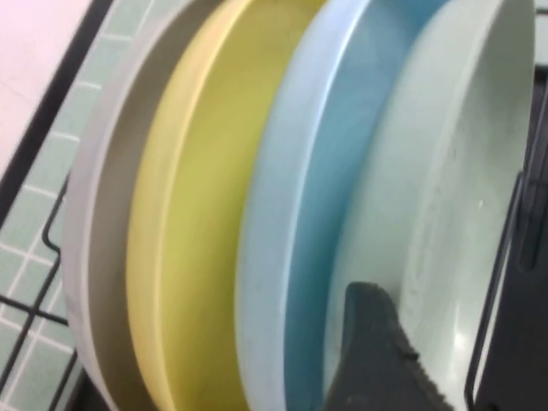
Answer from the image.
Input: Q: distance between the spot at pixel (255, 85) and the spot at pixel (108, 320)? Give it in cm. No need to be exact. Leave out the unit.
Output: 8
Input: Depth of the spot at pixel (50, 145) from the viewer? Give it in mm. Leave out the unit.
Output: 464
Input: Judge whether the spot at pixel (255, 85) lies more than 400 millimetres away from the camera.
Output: no
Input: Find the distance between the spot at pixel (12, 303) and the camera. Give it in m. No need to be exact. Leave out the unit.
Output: 0.41
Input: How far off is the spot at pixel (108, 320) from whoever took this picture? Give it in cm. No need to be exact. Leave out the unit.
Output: 16
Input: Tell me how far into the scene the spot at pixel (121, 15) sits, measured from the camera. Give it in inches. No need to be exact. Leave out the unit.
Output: 19
